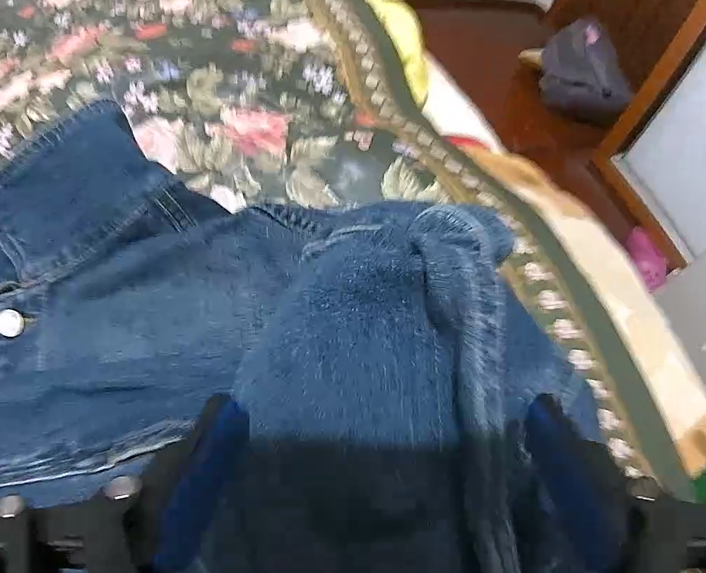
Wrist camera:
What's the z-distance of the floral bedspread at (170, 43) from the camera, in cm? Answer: 29.2 cm.
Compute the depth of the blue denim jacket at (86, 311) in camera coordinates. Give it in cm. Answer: 20.5 cm.
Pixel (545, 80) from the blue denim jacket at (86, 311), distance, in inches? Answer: 60.2 in.
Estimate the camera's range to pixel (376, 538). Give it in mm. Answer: 102 mm.
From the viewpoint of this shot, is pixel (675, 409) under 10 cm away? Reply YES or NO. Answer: NO.
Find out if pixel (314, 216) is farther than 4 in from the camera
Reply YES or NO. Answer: YES.
